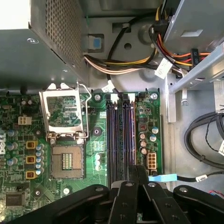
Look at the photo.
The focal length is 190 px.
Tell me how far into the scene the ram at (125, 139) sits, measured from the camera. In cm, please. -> 22.5 cm
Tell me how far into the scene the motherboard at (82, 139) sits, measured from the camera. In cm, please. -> 23.3 cm
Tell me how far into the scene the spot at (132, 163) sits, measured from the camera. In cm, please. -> 22.2 cm
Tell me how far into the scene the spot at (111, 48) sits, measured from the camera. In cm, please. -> 24.9 cm
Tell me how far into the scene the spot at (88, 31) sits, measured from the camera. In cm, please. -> 25.2 cm
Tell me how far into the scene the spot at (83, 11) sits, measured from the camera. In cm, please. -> 23.9 cm
